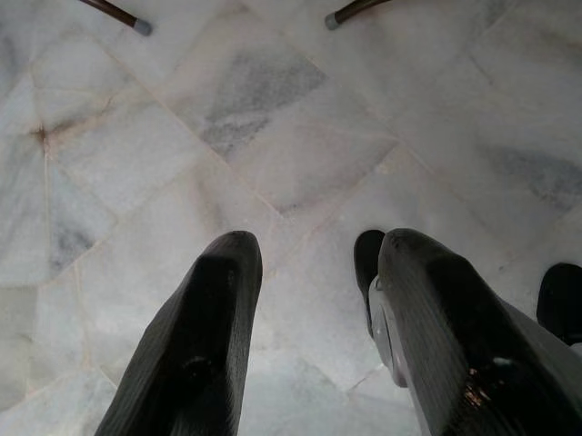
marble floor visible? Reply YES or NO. YES
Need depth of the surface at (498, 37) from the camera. 673 mm
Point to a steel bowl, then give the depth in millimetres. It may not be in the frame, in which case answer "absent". absent
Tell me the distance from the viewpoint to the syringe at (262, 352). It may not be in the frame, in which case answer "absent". absent
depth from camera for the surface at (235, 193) 715 mm
